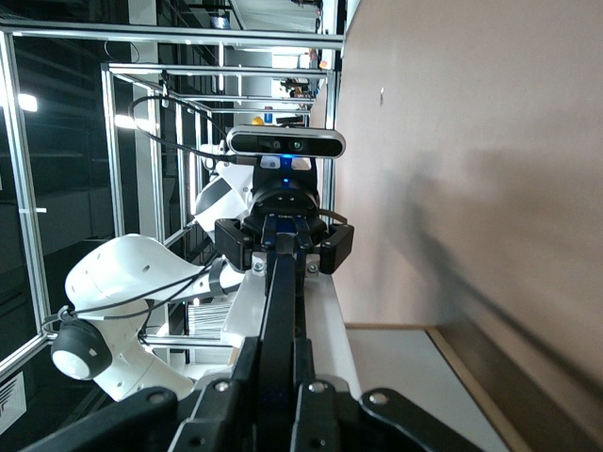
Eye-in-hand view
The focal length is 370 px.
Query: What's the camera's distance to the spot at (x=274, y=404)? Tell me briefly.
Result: From the lens, the spot at (x=274, y=404) is about 0.128 m away.
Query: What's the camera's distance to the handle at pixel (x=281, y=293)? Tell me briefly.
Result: From the lens, the handle at pixel (x=281, y=293) is about 0.188 m away.
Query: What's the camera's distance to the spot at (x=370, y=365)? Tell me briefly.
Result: From the lens, the spot at (x=370, y=365) is about 0.310 m away.
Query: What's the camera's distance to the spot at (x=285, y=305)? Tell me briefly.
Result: From the lens, the spot at (x=285, y=305) is about 0.178 m away.
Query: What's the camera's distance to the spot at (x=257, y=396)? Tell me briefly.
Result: From the lens, the spot at (x=257, y=396) is about 0.129 m away.
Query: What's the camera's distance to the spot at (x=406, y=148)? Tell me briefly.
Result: From the lens, the spot at (x=406, y=148) is about 0.503 m away.
